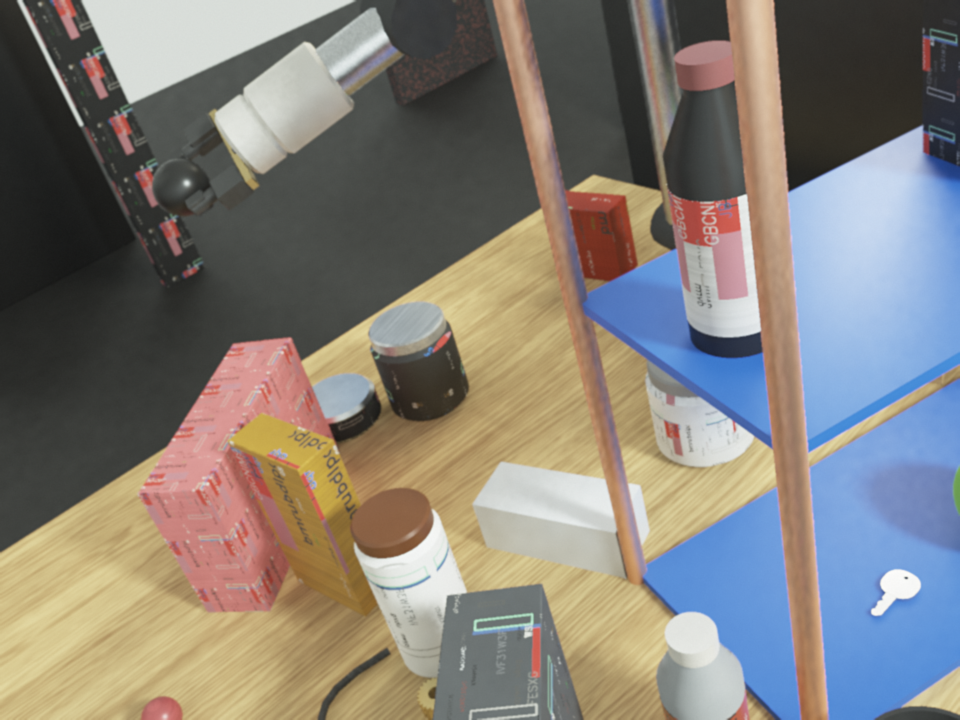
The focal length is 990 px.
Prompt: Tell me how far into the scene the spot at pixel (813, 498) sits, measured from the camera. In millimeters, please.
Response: Looks like 808mm.

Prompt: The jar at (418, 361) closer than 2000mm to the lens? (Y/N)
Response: Y

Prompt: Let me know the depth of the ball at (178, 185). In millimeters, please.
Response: About 725mm from the camera.

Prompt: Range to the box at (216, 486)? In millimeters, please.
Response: Close to 801mm.

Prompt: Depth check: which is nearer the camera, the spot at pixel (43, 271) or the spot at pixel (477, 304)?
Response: The spot at pixel (477, 304) is in front.

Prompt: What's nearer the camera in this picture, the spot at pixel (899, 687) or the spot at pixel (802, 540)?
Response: The spot at pixel (802, 540), by the look of it.

